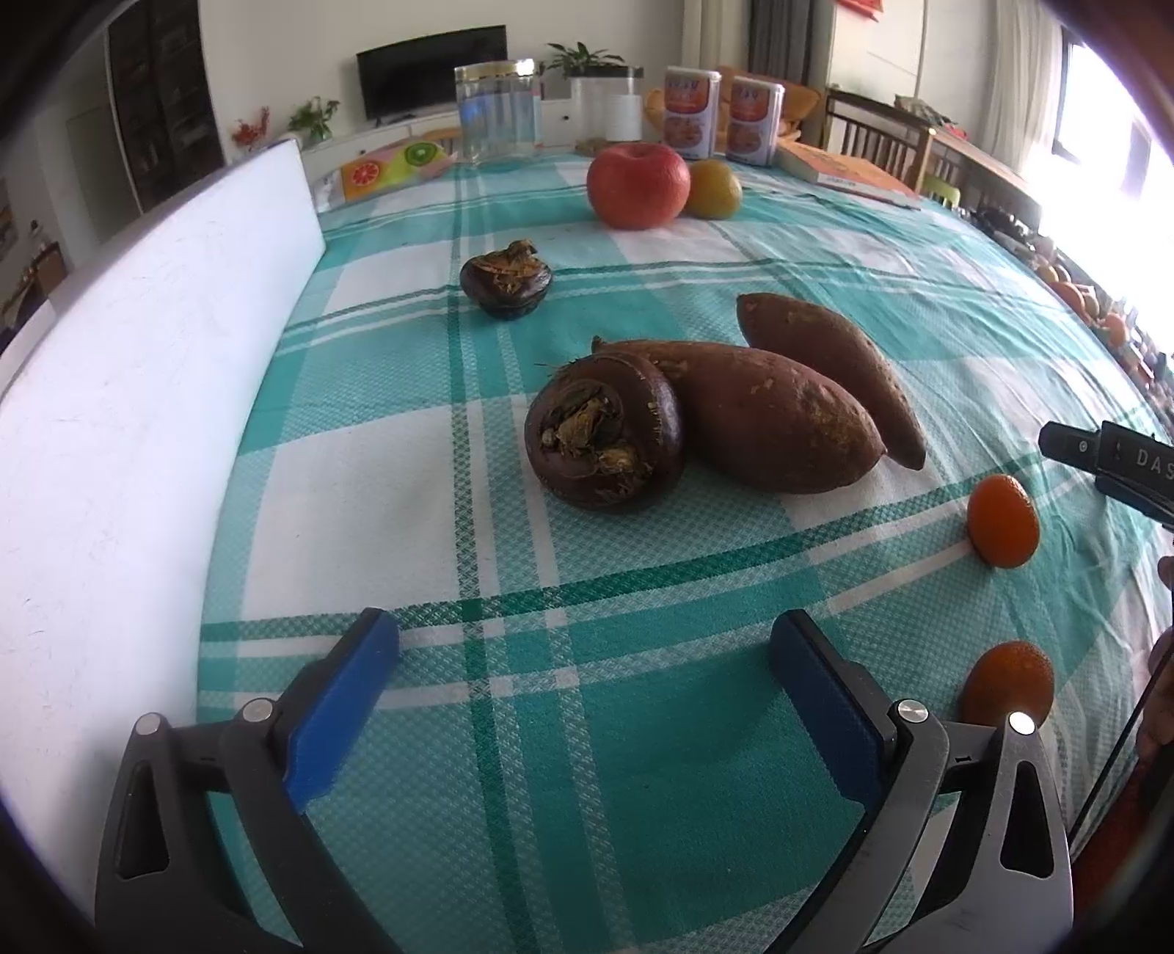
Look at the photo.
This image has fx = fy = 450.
<question>Range to the dark brown round corm at (x=605, y=442), in mm?</question>
<answer>About 116mm.</answer>
<question>The dark brown round corm at (x=605, y=442): how wide, in mm?</question>
<answer>Maybe 44mm.</answer>
<question>Please tell me the depth of the red apple as seen from the camera. (Unit: mm)</question>
<answer>230mm or so.</answer>
